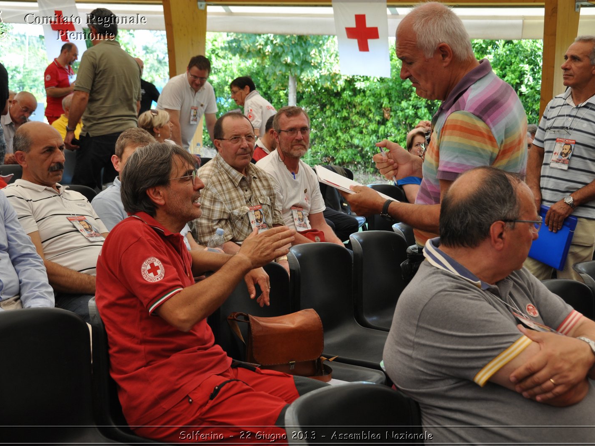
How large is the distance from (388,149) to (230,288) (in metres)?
1.19

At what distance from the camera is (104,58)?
4714 millimetres

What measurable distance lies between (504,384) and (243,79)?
6.02m

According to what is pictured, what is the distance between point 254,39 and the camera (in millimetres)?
12032

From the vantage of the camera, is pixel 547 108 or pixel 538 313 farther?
pixel 547 108

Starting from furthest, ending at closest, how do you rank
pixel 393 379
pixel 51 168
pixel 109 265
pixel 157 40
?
pixel 157 40
pixel 51 168
pixel 109 265
pixel 393 379

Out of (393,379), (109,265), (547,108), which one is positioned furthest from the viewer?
(547,108)

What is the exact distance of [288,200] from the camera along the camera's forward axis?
3.89 m

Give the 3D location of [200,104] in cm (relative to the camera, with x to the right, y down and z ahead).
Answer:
(-111, -136, 648)

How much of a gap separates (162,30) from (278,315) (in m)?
6.90

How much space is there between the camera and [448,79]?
2009 millimetres

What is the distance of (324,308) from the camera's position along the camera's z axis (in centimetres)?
283

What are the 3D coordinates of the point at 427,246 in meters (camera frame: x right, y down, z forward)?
(0.35, 0.06, 1.51)

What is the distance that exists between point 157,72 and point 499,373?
11.7 metres

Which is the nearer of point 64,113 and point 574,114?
point 574,114

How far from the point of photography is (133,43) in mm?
11846

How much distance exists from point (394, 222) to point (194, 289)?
3159 millimetres

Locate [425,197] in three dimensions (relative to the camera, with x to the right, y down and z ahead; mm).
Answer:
(477, -95, 2086)

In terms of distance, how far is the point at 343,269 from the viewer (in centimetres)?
289

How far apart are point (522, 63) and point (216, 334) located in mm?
10501

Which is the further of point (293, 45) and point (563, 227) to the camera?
point (293, 45)

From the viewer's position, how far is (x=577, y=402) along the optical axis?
137cm

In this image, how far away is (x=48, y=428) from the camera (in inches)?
68.2
